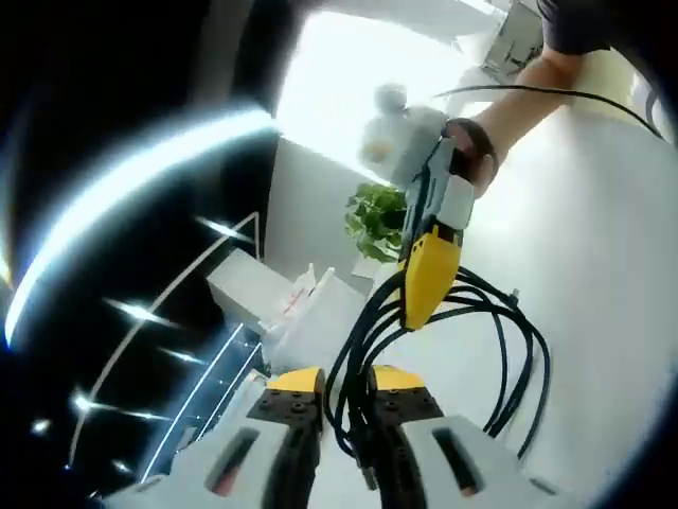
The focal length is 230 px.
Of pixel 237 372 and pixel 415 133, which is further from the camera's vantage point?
pixel 237 372

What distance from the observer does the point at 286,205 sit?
3307mm

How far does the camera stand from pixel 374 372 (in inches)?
3.73

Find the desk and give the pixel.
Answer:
(604, 265)

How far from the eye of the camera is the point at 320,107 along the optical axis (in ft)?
7.01

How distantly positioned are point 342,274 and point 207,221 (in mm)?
2272

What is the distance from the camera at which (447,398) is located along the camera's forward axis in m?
0.20

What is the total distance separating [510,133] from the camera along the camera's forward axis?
0.15 metres

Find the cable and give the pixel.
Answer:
(504, 363)

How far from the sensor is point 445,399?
0.20 meters

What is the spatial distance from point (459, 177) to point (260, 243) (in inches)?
168.30

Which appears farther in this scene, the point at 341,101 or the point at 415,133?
the point at 341,101

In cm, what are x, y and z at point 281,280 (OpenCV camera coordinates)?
(-92.9, 30.9, 305.1)

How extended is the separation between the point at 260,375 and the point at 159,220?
7.122 ft

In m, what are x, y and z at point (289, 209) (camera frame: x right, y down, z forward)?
(-0.891, -0.758, 3.338)

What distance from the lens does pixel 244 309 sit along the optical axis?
2665mm

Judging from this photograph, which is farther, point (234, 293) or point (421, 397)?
point (234, 293)

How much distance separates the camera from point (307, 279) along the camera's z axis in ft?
2.86

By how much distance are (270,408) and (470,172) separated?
188 mm
